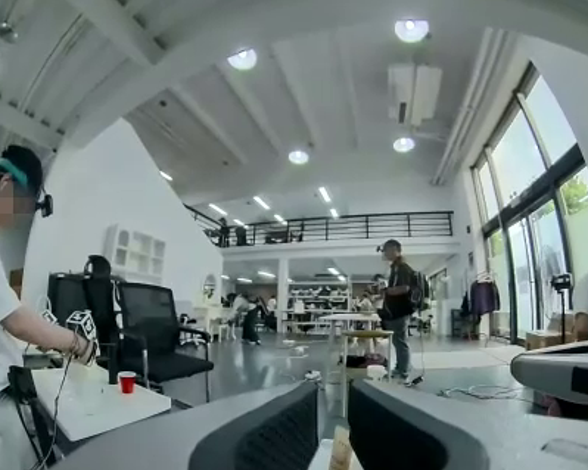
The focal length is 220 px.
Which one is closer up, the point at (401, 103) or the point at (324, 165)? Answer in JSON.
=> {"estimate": "point at (401, 103)"}
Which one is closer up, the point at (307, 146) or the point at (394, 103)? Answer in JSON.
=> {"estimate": "point at (394, 103)"}
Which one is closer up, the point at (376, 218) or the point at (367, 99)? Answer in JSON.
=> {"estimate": "point at (367, 99)"}
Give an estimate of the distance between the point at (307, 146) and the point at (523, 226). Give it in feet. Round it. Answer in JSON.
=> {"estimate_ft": 19}
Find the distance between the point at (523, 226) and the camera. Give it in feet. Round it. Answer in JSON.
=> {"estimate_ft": 9}
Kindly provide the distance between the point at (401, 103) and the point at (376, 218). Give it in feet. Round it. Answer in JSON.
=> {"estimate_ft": 10}
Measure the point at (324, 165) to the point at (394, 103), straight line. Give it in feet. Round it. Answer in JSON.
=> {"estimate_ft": 9}
